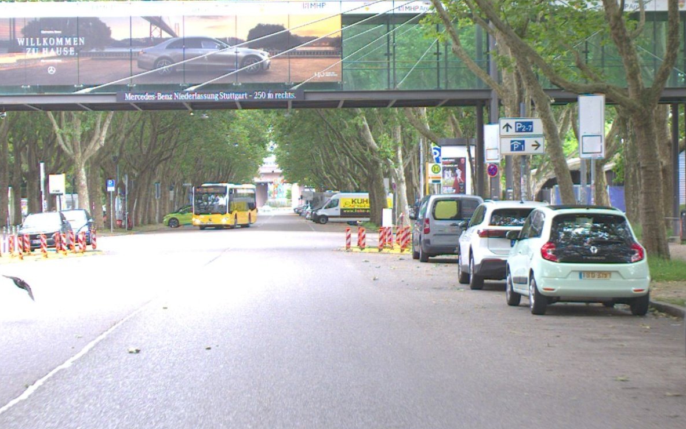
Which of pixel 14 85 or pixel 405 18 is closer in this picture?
pixel 14 85

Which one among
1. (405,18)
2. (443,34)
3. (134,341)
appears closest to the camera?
(134,341)

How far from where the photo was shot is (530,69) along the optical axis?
4857 cm

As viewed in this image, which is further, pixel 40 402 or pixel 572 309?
pixel 572 309

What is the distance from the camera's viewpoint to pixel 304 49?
64558 millimetres

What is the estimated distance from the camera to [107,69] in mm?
64410

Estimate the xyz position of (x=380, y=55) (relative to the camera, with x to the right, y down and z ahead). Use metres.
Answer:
(1.21, -5.14, 64.61)

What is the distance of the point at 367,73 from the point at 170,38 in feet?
21.4

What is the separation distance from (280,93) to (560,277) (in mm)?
36858

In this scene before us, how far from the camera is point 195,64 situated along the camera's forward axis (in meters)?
64.2

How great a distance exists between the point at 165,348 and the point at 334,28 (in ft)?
146

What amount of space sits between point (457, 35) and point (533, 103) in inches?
151

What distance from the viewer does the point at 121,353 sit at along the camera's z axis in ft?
65.3

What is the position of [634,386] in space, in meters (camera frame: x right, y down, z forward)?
(2.49, 1.46, 17.04)

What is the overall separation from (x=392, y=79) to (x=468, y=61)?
8.32 feet

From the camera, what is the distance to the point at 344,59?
64587 mm

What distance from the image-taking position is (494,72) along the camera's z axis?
57.8m

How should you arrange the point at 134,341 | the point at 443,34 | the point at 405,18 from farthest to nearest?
the point at 405,18, the point at 443,34, the point at 134,341

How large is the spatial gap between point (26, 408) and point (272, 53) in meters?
50.4

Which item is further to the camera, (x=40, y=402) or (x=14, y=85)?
(x=14, y=85)

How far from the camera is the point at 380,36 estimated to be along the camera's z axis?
2534 inches

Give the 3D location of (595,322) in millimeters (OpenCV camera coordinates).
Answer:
(3383, 1433, 26658)

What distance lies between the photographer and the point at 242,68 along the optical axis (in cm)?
6448
